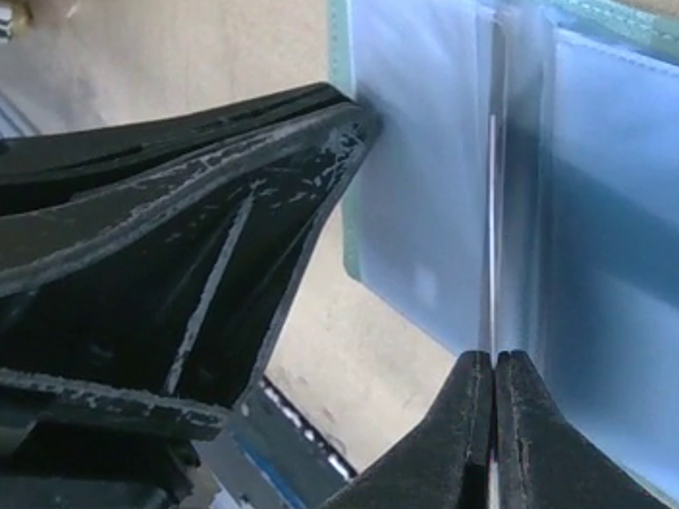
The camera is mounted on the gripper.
| larger camera distance the surface at [521, 442] or the surface at [579, 145] | surface at [579, 145] |
| larger camera distance the surface at [369, 421] or the surface at [595, 81] | surface at [369, 421] |
| larger camera distance the surface at [274, 195] or the surface at [604, 322] | surface at [274, 195] |
| the surface at [37, 317] depth from viewpoint (centimeters) | 17.6 |
